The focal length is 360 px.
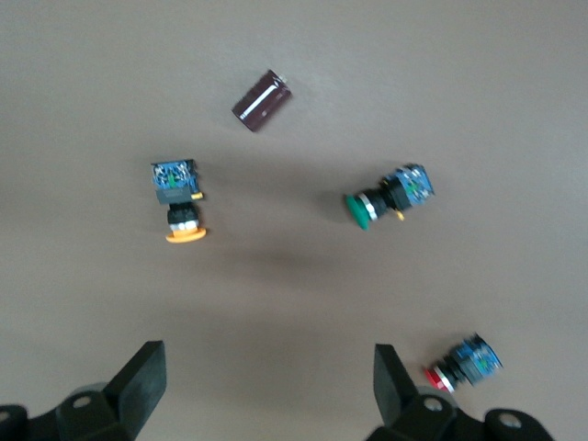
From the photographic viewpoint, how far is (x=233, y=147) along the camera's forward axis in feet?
1.16

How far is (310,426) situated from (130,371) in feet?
1.28

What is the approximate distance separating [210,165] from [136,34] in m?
0.14

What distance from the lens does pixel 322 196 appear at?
367 millimetres

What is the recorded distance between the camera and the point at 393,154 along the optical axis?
0.36 metres

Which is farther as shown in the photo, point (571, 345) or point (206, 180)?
point (571, 345)

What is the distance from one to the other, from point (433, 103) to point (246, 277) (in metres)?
0.26

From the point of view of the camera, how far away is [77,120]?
0.34 metres

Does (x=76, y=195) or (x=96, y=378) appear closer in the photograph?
(x=76, y=195)

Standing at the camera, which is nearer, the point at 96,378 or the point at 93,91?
the point at 93,91

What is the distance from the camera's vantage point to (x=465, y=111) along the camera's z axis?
1.132ft

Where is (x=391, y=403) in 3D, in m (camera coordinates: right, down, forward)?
(0.032, 0.062, 0.120)

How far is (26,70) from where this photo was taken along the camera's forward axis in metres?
0.33

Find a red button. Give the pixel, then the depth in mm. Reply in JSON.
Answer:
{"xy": [462, 364], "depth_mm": 393}

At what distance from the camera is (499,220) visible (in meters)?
0.38

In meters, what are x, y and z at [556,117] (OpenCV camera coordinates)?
(0.257, -0.104, 0.347)

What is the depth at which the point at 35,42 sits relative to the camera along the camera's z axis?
12.78 inches

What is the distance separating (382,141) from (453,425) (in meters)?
0.29
